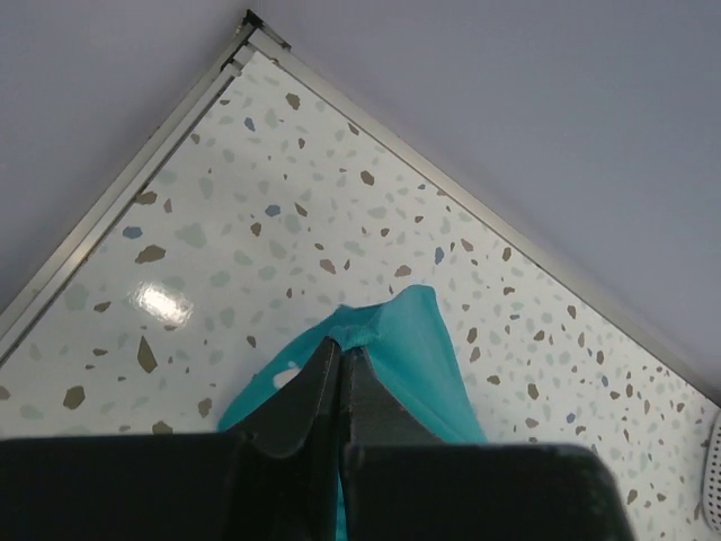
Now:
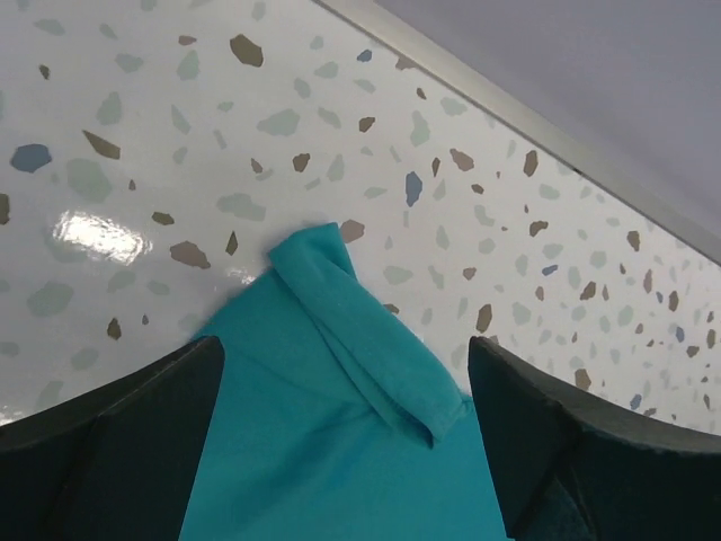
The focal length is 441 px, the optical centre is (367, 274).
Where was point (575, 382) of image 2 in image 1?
[527, 391]
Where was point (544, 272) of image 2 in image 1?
[511, 317]
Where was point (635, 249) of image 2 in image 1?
[573, 317]
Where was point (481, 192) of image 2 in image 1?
[476, 264]
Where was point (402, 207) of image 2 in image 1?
[432, 264]
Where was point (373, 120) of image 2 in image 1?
[422, 217]
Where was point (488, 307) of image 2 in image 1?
[475, 329]
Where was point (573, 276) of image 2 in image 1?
[530, 324]
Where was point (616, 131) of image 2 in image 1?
[558, 243]
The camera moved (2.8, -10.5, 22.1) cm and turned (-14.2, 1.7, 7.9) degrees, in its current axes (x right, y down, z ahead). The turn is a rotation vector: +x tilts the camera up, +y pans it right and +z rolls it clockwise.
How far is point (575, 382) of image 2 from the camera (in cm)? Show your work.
Match in image 1: (527, 391)
Lens distortion: small
With the camera's turn undone = (527, 391) rotated by (14.2, -1.7, -7.9) degrees = (515, 258)
Shift in y = 258 − 382 = -124 px
Pixels from centre = 258 − 274 = -16 px
Depth = (focal length × move down − pixels from centre × move ahead) / shift = (441 × (-10.5) − (-16) × 22.1) / (-124) = (-4630.5 − (-353.6)) / (-124) = -4276.9 / (-124) = 34.5 cm
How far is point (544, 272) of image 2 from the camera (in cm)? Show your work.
Match in image 1: (511, 317)
Lens distortion: small
With the camera's turn undone = (511, 317) rotated by (14.2, -1.7, -7.9) degrees = (495, 188)
Shift in y = 188 − 272 = -84 px
Pixels from centre = 188 − 274 = -86 px
Depth = (focal length × move down − pixels from centre × move ahead) / shift = (441 × (-10.5) − (-86) × 22.1) / (-84) = (-4630.5 − (-1900.6)) / (-84) = -2729.9 / (-84) = 32.5 cm
